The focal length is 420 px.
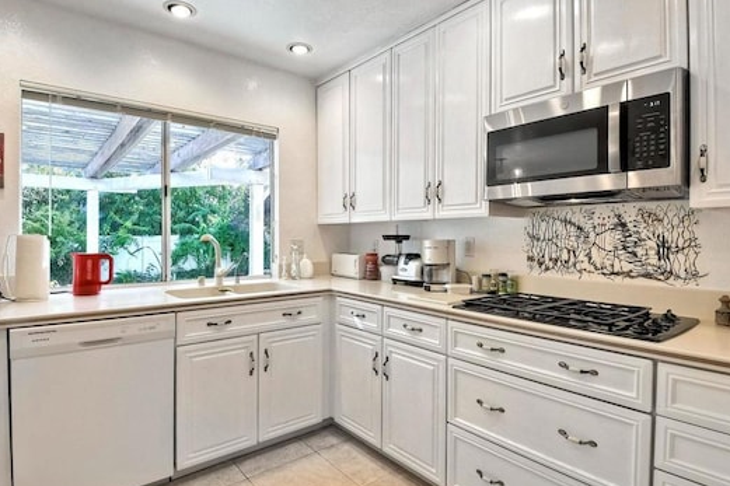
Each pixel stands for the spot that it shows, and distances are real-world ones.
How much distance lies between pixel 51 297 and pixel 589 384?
252cm

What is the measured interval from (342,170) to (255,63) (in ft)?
3.19

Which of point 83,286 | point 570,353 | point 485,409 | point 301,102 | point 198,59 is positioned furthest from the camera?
point 301,102

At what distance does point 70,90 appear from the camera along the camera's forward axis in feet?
7.49

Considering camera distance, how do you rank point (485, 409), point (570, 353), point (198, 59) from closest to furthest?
point (570, 353) < point (485, 409) < point (198, 59)

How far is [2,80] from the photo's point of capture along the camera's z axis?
210 centimetres

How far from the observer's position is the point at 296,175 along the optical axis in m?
3.26

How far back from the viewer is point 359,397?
244cm

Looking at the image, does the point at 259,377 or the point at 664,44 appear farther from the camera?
the point at 259,377

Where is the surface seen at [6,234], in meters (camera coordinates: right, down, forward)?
(-1.83, -0.04, 2.11)

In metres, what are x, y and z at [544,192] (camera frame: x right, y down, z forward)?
(0.79, -0.22, 1.89)

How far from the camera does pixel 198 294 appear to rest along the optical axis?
8.71 feet

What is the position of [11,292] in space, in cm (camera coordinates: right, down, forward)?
(-180, 25, 211)

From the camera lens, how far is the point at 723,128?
4.85 ft

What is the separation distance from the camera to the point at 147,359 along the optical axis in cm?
198

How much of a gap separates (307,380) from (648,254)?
189 cm

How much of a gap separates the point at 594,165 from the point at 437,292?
1051 millimetres

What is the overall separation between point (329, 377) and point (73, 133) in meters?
2.10

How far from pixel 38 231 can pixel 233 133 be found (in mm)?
1336

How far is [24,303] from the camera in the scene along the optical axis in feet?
6.51

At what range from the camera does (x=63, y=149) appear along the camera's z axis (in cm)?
237

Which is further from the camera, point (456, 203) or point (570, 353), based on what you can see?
point (456, 203)
